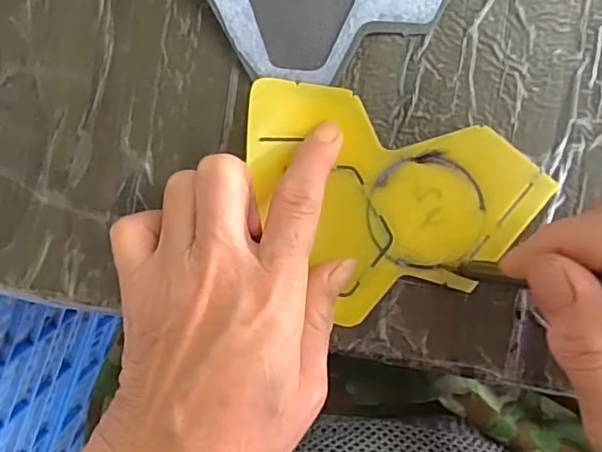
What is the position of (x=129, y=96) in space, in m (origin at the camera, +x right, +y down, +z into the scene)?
(-0.077, -0.058, 0.247)

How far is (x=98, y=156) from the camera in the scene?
9.87 inches

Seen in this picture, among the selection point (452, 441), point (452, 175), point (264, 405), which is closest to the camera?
point (264, 405)

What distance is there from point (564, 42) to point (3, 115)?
0.817 feet

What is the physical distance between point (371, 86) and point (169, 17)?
0.094 metres

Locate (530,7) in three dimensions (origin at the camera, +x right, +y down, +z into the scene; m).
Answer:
(0.097, -0.093, 0.238)

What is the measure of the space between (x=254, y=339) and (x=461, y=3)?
0.535 ft

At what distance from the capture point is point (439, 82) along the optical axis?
24.2cm

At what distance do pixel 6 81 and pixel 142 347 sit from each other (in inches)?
5.42

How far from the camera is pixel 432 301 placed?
0.825ft

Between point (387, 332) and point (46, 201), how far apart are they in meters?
0.163

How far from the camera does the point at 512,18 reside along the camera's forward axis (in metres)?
0.239

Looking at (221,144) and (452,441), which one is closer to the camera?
(221,144)

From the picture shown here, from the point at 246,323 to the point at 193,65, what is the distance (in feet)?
0.383

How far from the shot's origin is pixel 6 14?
0.797 ft

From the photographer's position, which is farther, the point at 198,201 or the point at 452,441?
the point at 452,441

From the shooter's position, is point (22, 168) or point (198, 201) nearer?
point (198, 201)

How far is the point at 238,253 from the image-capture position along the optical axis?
0.208 m

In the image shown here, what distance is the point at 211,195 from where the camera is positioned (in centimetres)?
21.0

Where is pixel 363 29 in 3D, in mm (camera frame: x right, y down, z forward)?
(26, -84, 238)

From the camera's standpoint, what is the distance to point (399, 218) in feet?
0.809

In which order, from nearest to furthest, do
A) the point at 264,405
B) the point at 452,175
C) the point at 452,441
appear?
the point at 264,405 → the point at 452,175 → the point at 452,441

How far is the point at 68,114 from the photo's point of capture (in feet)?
0.813
